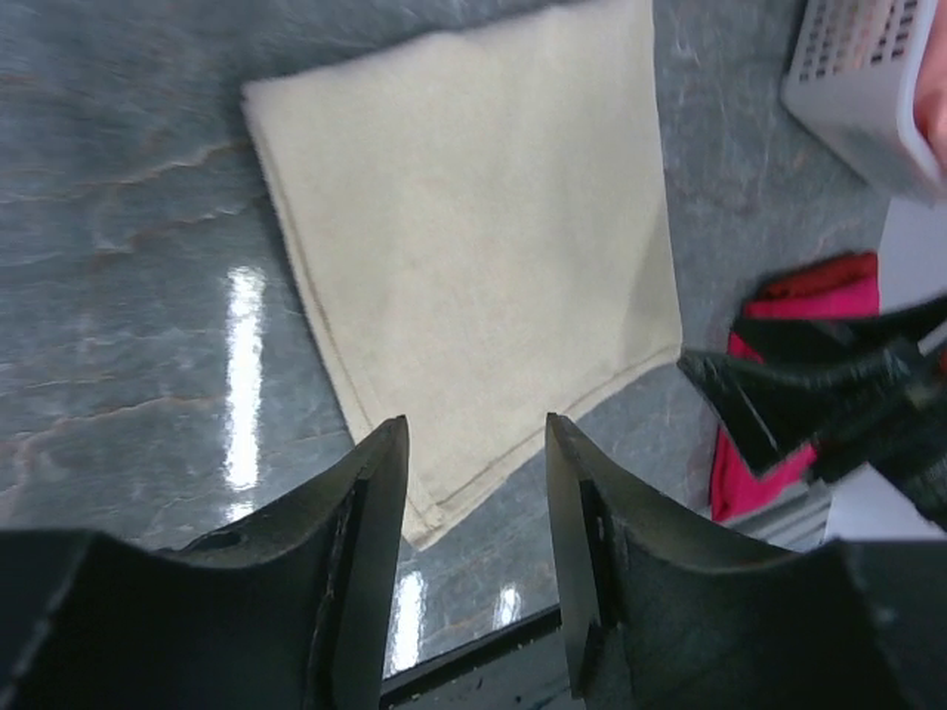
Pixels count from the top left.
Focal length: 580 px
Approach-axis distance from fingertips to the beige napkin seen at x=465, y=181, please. 17.2 cm
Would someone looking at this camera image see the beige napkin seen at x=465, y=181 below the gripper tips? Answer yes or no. no
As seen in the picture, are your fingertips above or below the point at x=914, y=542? above
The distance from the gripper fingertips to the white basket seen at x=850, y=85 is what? 43.7 cm
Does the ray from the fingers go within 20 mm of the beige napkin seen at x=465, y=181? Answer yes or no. no
